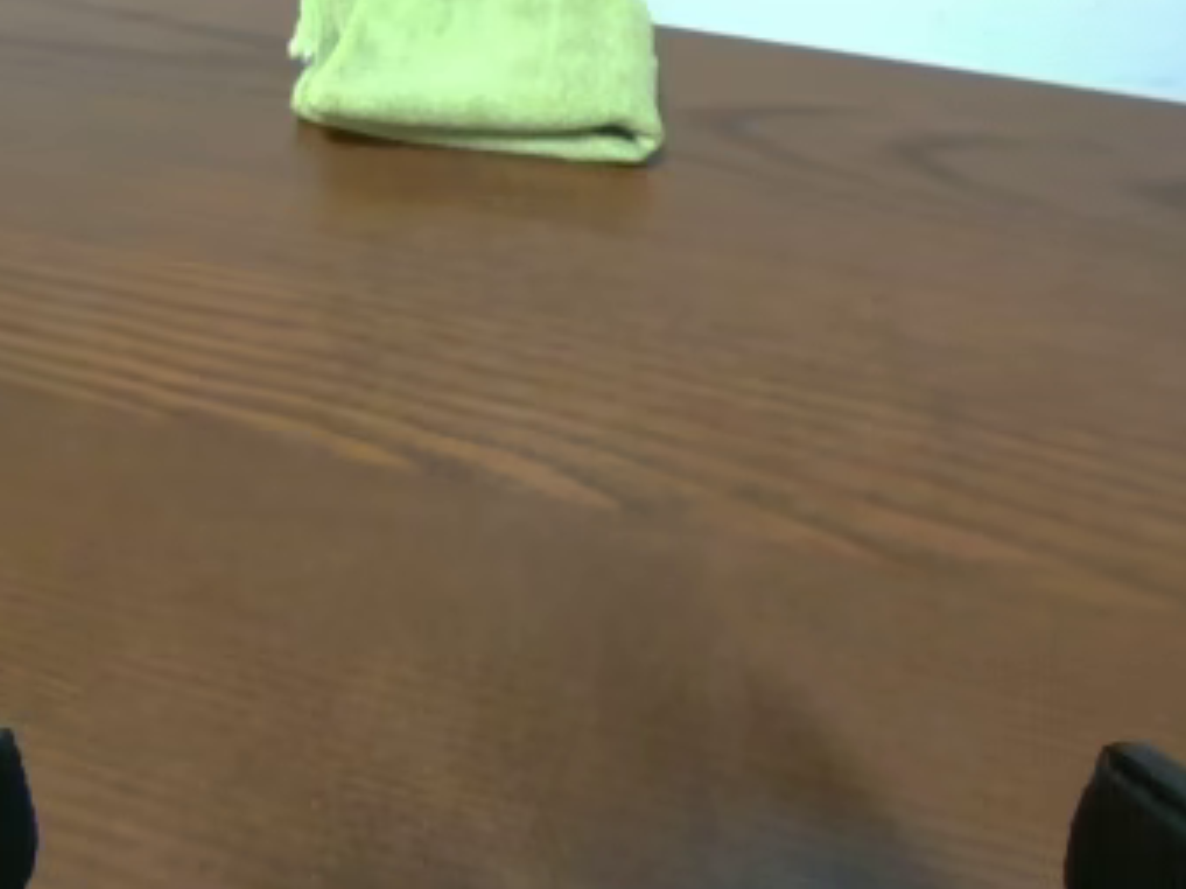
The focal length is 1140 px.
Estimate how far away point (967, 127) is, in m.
0.52
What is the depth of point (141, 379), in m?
0.35
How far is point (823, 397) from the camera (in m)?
0.37
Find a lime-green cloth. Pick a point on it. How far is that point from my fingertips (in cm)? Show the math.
Where the fingertips would meet: pixel (531, 793), depth: about 9.5 cm
Lime-green cloth: pixel (470, 54), depth: about 47.3 cm
Ahead = object depth - fingertip depth = 47.3 - 9.5 = 37.8 cm
Right of the fingertips: about -2.9 cm
Down from the fingertips: about -17.4 cm
Distance = sqrt(ahead^2 + right^2 + down^2) = sqrt(37.8^2 + (-2.9)^2 + (-17.4)^2) = 41.7 cm
